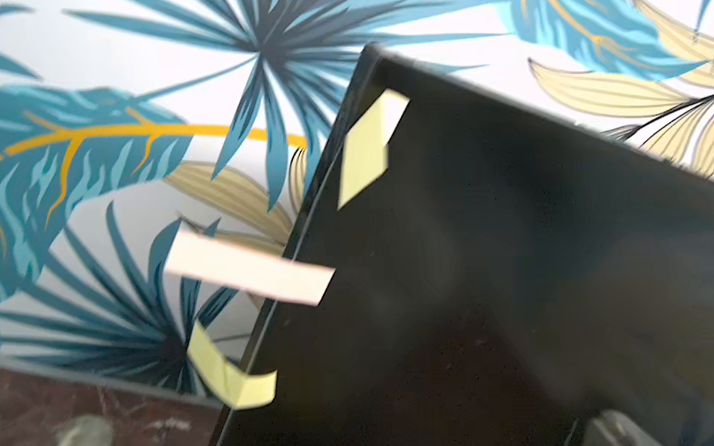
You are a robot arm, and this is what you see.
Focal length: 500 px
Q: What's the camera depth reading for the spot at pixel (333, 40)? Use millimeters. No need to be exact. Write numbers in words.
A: six hundred millimetres
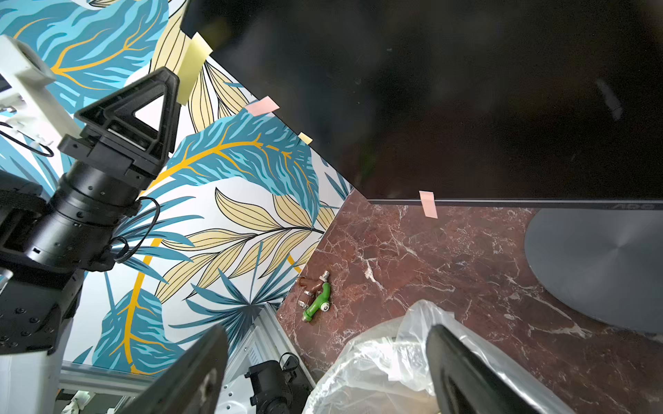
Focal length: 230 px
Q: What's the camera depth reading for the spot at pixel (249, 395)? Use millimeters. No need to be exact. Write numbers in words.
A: four hundred nineteen millimetres
